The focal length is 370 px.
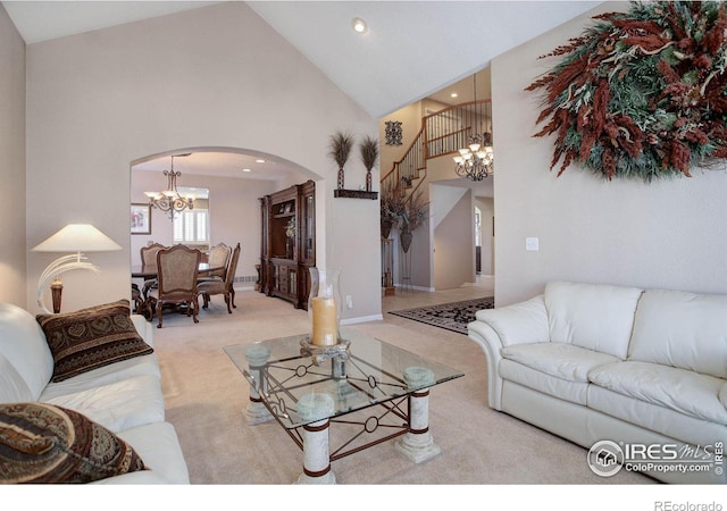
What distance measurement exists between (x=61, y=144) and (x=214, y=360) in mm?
2581

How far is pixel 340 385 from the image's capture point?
1.97 meters

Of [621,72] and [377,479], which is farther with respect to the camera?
[621,72]

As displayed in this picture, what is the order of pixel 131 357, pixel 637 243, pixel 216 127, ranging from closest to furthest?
1. pixel 131 357
2. pixel 637 243
3. pixel 216 127

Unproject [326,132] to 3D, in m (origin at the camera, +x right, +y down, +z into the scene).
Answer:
(-0.50, -1.67, 4.98)

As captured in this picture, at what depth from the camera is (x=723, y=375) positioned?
182cm

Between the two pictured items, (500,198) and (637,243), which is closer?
(637,243)

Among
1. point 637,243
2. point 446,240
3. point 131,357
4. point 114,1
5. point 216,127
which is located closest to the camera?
point 131,357

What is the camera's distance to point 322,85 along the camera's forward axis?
16.3ft

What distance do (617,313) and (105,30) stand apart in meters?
5.21

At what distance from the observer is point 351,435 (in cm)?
220

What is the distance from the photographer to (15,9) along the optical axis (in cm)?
298

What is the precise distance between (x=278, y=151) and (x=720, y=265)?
14.0ft

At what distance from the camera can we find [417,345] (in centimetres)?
399

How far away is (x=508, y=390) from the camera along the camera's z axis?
92.9 inches

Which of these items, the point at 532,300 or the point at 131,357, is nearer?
the point at 131,357

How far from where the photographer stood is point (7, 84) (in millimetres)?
2990

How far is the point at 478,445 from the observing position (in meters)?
2.04

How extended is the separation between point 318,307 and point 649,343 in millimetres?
1894

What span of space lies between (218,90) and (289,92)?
0.87 metres

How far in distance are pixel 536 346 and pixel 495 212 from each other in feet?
5.40

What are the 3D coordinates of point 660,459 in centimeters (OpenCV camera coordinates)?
(138, 95, 171)

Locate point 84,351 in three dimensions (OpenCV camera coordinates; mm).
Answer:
(-1557, 536, 2057)
